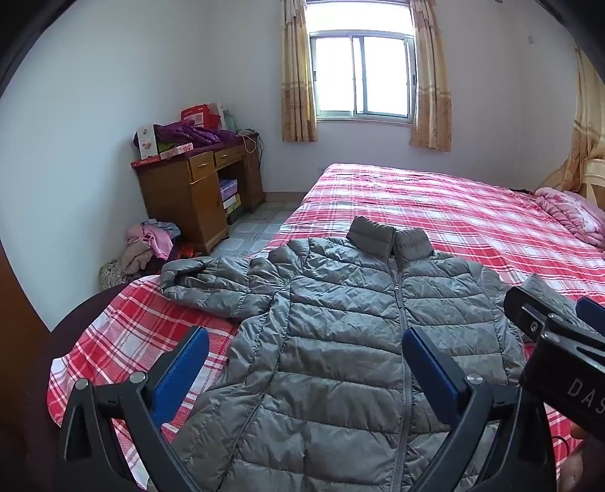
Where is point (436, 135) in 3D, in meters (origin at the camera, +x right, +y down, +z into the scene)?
(1.234, -1.168, 1.685)

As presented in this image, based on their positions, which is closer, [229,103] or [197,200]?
[197,200]

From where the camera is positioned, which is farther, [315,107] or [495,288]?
[315,107]

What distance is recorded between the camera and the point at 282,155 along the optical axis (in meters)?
2.285

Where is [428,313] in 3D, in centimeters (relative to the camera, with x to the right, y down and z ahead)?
(21.1, 9.0, 35.0)

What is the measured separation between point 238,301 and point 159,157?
1458 millimetres

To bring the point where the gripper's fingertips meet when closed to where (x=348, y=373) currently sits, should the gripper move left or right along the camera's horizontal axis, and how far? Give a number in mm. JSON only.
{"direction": "right", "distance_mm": 55}

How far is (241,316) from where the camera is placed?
355 mm

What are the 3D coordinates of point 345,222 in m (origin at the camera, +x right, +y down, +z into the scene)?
(0.117, -0.110, 0.663)

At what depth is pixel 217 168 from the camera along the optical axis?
163.6cm

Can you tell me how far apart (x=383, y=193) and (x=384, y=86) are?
169.9 cm

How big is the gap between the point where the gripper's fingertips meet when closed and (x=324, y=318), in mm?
222

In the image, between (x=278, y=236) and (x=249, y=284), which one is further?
(x=278, y=236)

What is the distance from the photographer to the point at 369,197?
87.0 centimetres

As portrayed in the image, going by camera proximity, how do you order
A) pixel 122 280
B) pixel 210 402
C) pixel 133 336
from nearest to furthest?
pixel 210 402 < pixel 133 336 < pixel 122 280

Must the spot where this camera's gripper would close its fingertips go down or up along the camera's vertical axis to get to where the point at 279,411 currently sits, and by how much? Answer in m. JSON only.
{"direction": "down", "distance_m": 0.140}

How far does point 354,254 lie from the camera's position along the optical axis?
1.608ft

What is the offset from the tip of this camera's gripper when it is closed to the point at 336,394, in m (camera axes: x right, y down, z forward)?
(0.038, 0.124, 0.112)

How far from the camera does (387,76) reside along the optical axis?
5.395 feet

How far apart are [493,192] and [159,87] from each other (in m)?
2.696

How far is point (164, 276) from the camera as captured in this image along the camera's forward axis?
387 millimetres

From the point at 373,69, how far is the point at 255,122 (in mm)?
1354

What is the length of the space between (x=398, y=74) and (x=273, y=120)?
1.383 m

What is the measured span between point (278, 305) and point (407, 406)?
0.244 m

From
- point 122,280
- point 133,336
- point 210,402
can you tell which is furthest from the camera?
point 122,280

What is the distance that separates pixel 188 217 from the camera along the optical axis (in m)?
1.505

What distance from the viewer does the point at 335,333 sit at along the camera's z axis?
31.7cm
